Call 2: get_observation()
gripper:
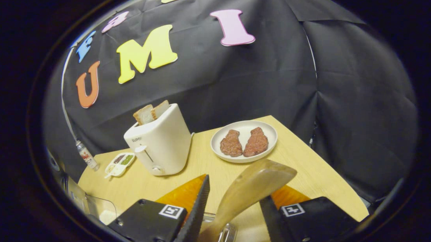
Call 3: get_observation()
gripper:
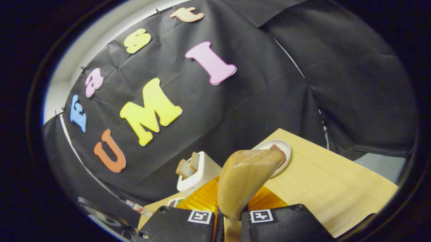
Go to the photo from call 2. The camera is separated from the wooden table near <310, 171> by 192 millimetres.
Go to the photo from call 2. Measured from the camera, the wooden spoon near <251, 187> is 75 millimetres away.
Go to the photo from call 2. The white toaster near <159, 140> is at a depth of 268 millimetres.
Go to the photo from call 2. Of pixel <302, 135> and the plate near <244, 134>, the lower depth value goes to the plate near <244, 134>.
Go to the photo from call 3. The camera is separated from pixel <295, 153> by 354 millimetres.
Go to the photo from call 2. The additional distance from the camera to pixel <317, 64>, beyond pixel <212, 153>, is 115 millimetres.
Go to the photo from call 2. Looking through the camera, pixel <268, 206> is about 73 millimetres away.
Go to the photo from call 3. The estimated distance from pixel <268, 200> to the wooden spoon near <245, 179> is 47 millimetres.
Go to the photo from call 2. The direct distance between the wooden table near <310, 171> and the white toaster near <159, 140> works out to 344 millimetres.
